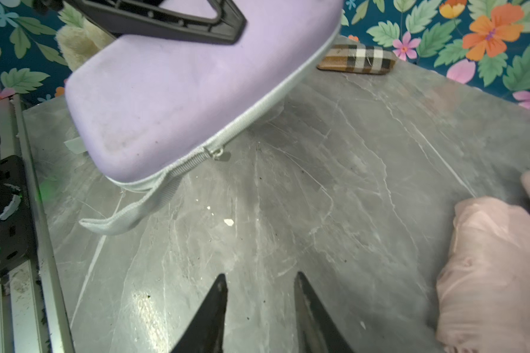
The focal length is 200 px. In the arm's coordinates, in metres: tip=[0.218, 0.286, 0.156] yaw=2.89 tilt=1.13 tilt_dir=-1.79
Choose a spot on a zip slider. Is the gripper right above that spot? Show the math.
Zip slider: at (217, 152)
Where the gripper would land: (262, 313)
Gap right in the image ≈ -0.022 m
Gap up in the image ≈ 0.063 m
Image right, in the arm's axes = (cos(yaw), sin(yaw)) = (cos(2.89), sin(2.89)) = (-0.969, 0.249)
Image up, in the arm's axes = (-sin(yaw), cos(yaw)) = (-0.249, -0.969)
Move = gap right × image right + gap up × image up = -0.022 × (-0.969, 0.249) + 0.063 × (-0.249, -0.969) = (0.006, -0.067) m
Target = tip + move = (0.218, 0.286) + (0.006, -0.067) = (0.224, 0.219) m
Distance to move = √(0.006² + (-0.067)²) = 0.067 m
Lined up (within 0.02 m)? 0.067 ≥ 0.02, so no
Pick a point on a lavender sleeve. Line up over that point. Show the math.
Lavender sleeve: at (175, 89)
Where the gripper would land: (262, 313)
Gap right in the image ≈ -0.044 m
Gap up in the image ≈ 0.083 m
Image right, in the arm's axes = (cos(yaw), sin(yaw)) = (cos(2.89), sin(2.89)) = (-0.969, 0.249)
Image up, in the arm's axes = (-sin(yaw), cos(yaw)) = (-0.249, -0.969)
Move = gap right × image right + gap up × image up = -0.044 × (-0.969, 0.249) + 0.083 × (-0.249, -0.969) = (0.022, -0.091) m
Target = tip + move = (0.218, 0.286) + (0.022, -0.091) = (0.240, 0.195) m
Distance to move = √(0.022² + (-0.091)²) = 0.094 m
Lined up already (within 0.02 m)? 0.094 ≥ 0.02, so no
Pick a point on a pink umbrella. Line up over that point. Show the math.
Pink umbrella: at (485, 274)
Where the gripper would land: (262, 313)
Gap right in the image ≈ 0.206 m
Gap up in the image ≈ 0.026 m
Image right, in the arm's axes = (cos(yaw), sin(yaw)) = (cos(2.89), sin(2.89)) = (-0.969, 0.249)
Image up, in the arm's axes = (-sin(yaw), cos(yaw)) = (-0.249, -0.969)
Move = gap right × image right + gap up × image up = 0.206 × (-0.969, 0.249) + 0.026 × (-0.249, -0.969) = (-0.206, 0.026) m
Target = tip + move = (0.218, 0.286) + (-0.206, 0.026) = (0.012, 0.312) m
Distance to move = √((-0.206)² + 0.026²) = 0.208 m
Lined up already (within 0.02 m)? 0.208 ≥ 0.02, so no
